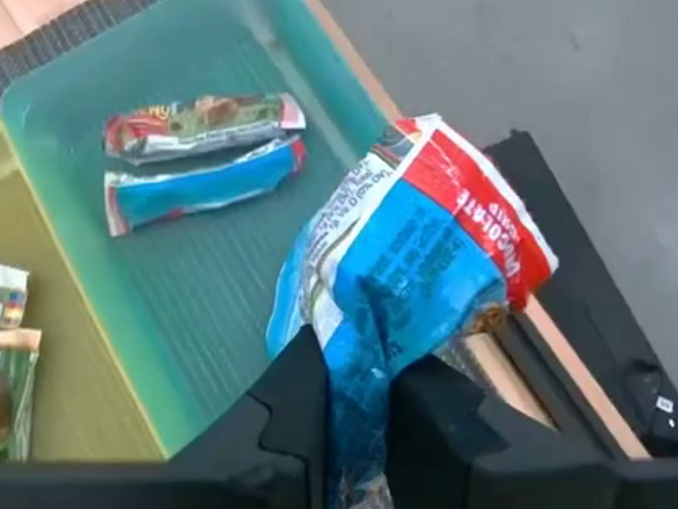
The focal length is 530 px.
- Pixel (217, 119): more than 20 cm from the lens or not? True or false?
= true
- Find a granola bar. Give the pixel, then the depth in cm.
= (413, 260), 8.6 cm
- Between pixel (43, 93) and pixel (638, 377), which is nearer the lens?
= pixel (43, 93)
